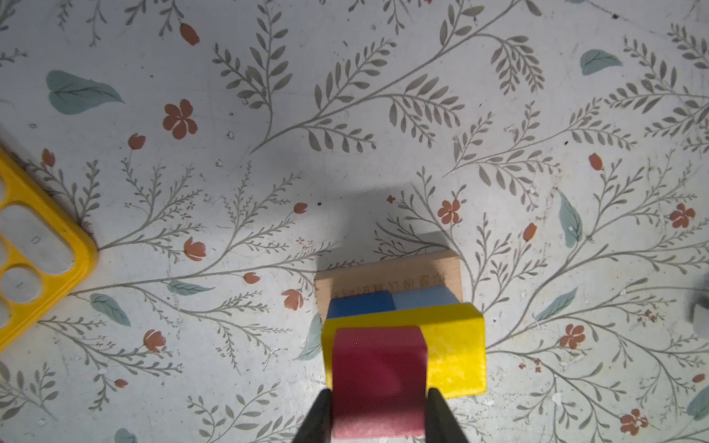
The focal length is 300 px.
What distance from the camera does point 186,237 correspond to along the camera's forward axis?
6.38 inches

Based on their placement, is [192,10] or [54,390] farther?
[54,390]

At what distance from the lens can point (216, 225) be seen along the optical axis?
16.1 cm

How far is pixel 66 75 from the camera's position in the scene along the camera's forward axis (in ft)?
0.504

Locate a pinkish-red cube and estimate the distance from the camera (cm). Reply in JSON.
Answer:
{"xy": [378, 375], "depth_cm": 9.0}

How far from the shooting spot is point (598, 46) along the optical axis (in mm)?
149

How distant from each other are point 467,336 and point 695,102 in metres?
0.184

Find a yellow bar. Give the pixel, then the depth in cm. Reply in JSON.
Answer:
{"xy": [453, 352], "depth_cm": 10.4}

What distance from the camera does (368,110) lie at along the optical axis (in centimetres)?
15.4

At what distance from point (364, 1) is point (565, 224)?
0.502 feet

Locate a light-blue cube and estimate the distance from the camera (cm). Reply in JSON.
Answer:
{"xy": [426, 297], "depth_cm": 13.6}

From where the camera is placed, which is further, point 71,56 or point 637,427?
point 637,427

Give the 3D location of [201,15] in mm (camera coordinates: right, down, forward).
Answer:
(-71, -90, 150)

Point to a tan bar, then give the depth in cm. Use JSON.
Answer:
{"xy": [389, 277], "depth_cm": 14.9}

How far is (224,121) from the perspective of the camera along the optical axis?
15.5 cm

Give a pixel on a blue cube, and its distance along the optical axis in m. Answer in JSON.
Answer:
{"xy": [358, 304], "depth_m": 0.138}

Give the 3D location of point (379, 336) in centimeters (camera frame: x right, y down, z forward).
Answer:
(0.8, 3.6, 9.6)

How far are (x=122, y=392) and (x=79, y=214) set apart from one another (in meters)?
0.093

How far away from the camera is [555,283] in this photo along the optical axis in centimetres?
16.3

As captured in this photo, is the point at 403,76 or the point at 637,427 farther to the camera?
the point at 637,427

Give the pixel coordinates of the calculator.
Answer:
(13, 247)

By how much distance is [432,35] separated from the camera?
0.491 feet
